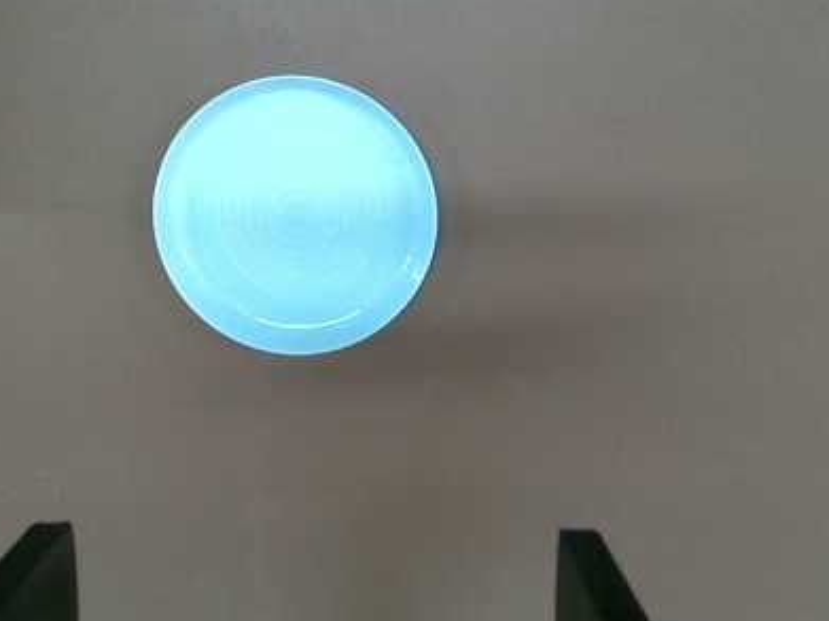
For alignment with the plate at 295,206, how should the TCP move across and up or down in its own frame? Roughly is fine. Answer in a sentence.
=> Shift 0.04 meters left and 0.04 meters up.
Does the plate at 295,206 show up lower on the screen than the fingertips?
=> No.
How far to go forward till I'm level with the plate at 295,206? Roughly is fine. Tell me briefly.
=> 0.40 meters ahead.
